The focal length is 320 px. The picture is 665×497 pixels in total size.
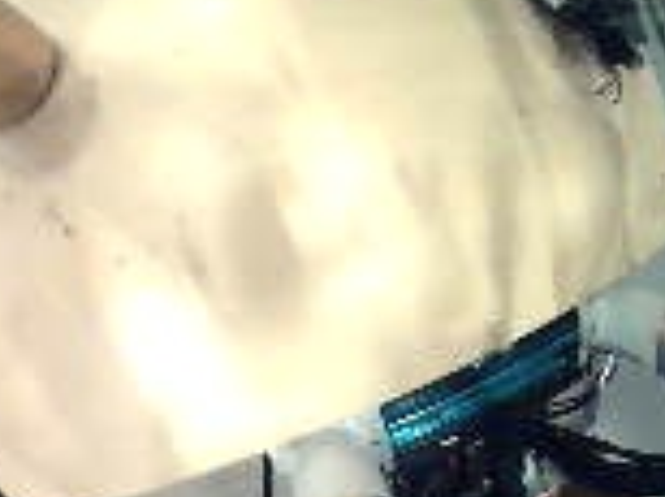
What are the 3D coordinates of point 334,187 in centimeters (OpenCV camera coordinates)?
(0.3, -4.8, 27.5)

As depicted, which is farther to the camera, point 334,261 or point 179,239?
point 334,261

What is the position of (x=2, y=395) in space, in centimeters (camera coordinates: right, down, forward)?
(-33.0, 12.3, 18.8)

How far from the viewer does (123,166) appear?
22.7cm

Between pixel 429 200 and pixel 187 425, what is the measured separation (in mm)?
302

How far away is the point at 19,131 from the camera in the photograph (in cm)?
19.8

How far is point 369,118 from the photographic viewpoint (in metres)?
0.280

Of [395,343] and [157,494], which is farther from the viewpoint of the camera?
[157,494]

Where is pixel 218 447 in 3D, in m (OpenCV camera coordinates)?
(-0.104, 0.191, 0.258)

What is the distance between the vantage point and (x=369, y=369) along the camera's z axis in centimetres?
29.5

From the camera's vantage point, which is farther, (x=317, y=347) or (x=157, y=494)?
(x=157, y=494)

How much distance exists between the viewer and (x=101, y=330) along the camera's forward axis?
224mm

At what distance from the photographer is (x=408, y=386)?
308 millimetres

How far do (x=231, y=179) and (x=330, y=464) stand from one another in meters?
0.269

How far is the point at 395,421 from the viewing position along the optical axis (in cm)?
36.9

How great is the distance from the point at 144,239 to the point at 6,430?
275 mm

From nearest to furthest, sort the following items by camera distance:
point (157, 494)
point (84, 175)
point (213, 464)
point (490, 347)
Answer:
point (84, 175) → point (213, 464) → point (490, 347) → point (157, 494)

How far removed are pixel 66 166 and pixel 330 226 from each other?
0.221 metres

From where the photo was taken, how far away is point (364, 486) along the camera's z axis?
0.783 feet

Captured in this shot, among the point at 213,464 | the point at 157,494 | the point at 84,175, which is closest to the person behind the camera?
the point at 84,175

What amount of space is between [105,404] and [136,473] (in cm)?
9.2

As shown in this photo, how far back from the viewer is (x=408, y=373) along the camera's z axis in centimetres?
30.7

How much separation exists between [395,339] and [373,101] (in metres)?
0.204
